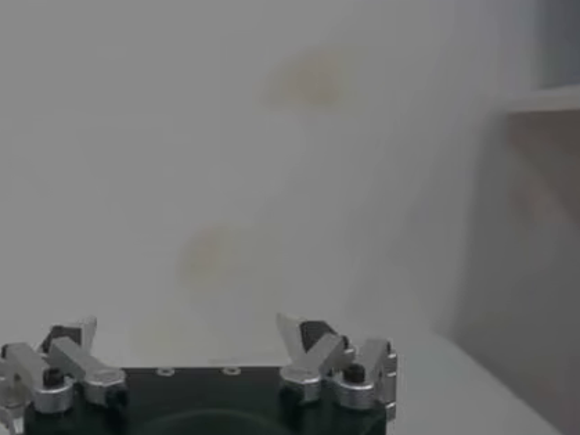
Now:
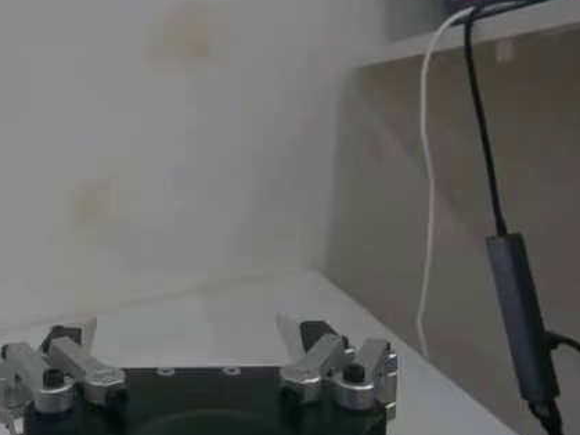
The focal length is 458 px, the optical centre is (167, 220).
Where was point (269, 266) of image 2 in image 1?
[388, 327]
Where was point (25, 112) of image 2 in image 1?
[140, 159]
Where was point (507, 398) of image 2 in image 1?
out of view
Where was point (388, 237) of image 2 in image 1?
[533, 304]
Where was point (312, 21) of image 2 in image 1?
[453, 64]
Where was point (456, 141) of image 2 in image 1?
out of view
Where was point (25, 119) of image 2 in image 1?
[140, 166]
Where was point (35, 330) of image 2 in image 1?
hidden
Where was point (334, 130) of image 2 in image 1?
[473, 183]
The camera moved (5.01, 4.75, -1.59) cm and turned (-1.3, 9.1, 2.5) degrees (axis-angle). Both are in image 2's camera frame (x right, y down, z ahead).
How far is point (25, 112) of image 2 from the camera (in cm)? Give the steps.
Match in image 1: (140, 159)
Lens distortion: small
Without the rotation = (140, 159) rotated by (1.3, -9.1, -2.5) degrees = (63, 150)
Disparity in x = 63 - 25 = 38 px
Pixels from centre = 63 - 167 = -104 px
Depth = (focal length * move right - pixels from centre * move ahead) / disparity = (458 * 5.01 - (-104) * (-1.59)) / 38 = (2294.58 - 165.36) / 38 = 2129.22 / 38 = 56.0 cm
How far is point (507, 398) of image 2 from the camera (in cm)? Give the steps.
Match in image 1: out of view, so can't triangulate
Estimated depth ≈ 66.7 cm
